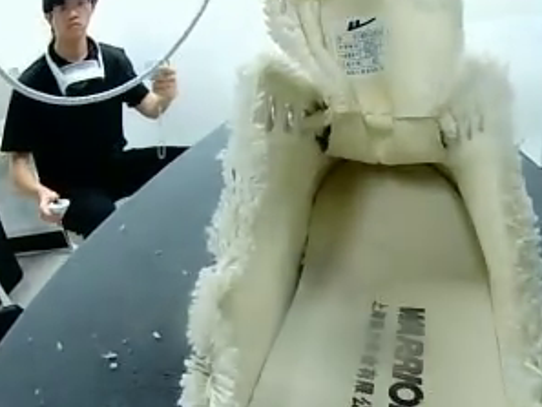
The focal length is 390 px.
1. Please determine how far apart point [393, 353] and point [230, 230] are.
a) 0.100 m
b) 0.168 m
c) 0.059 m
c
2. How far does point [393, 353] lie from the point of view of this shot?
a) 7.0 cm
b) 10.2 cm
b
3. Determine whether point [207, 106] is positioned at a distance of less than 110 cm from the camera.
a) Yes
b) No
b
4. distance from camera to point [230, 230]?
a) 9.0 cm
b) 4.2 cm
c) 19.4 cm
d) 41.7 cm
a
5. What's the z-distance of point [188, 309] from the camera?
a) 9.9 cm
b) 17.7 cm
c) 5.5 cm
b
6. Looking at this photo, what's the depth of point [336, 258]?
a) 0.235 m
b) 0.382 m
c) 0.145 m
c
